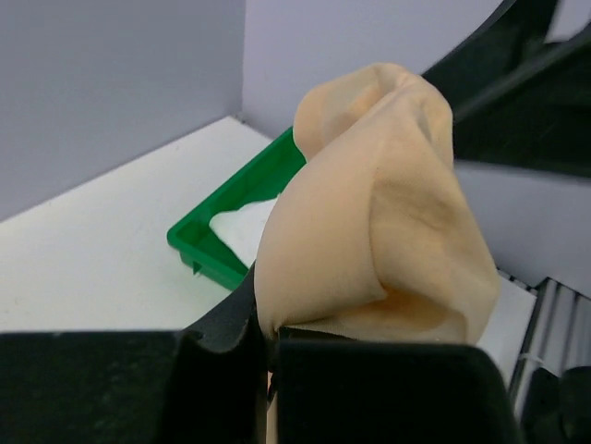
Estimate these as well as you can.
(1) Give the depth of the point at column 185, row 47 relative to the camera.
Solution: It's roughly 63.7 cm from the lens.
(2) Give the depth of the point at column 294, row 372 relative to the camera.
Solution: It's roughly 3.2 cm from the lens.
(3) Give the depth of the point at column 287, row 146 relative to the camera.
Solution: It's roughly 70.6 cm from the lens.
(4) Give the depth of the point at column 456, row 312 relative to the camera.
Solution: It's roughly 7.1 cm from the lens.
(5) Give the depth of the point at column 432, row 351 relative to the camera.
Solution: It's roughly 3.3 cm from the lens.
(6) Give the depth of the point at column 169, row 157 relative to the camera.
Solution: It's roughly 69.1 cm from the lens.
